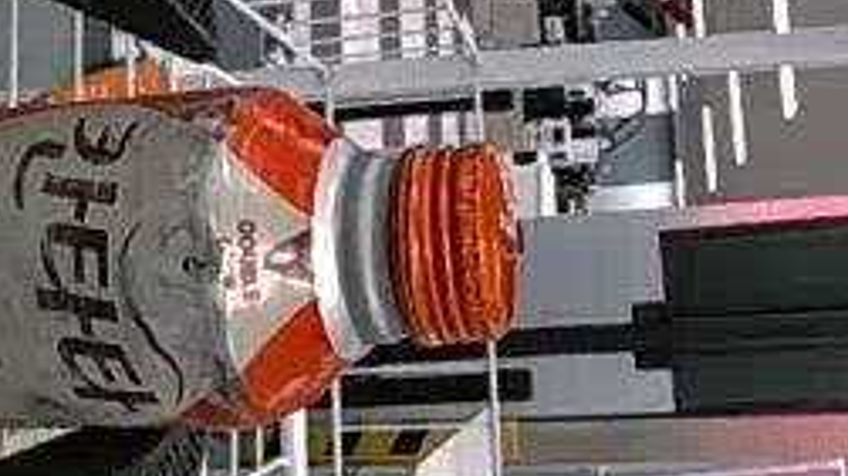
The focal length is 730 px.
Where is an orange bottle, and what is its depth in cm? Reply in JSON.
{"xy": [160, 251], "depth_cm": 11.4}
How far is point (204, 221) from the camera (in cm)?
11.5
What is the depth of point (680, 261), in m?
1.277
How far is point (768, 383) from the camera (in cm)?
123.2
